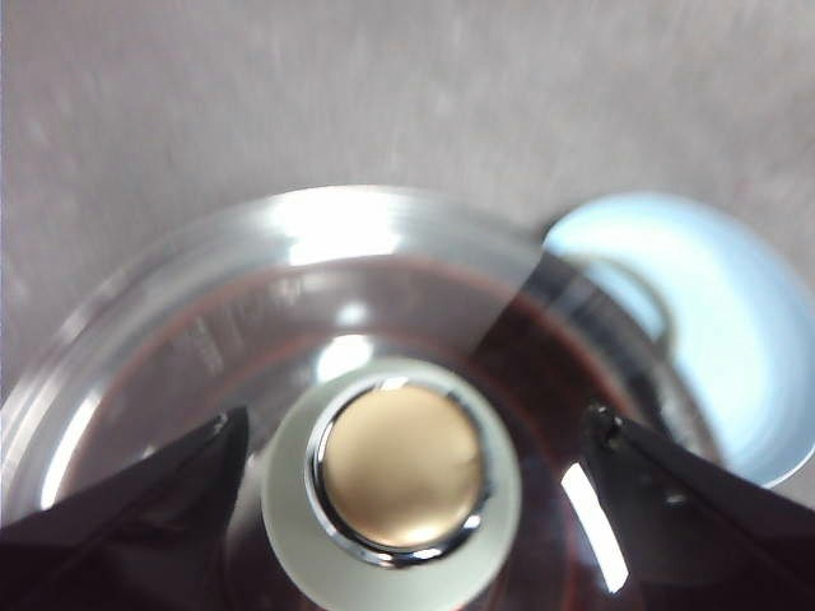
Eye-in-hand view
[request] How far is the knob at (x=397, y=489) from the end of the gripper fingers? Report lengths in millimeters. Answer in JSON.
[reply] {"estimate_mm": 15}
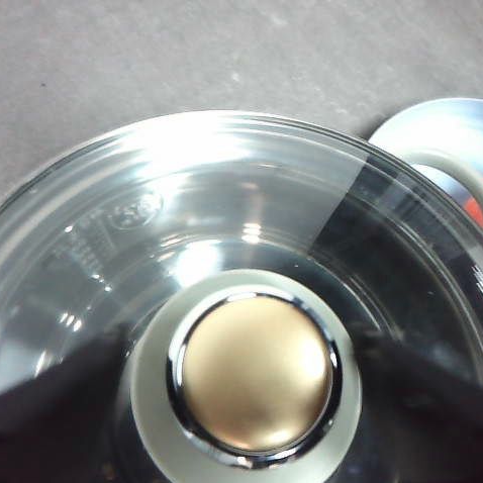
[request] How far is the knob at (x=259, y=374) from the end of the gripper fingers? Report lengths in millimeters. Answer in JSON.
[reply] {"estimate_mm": 23}
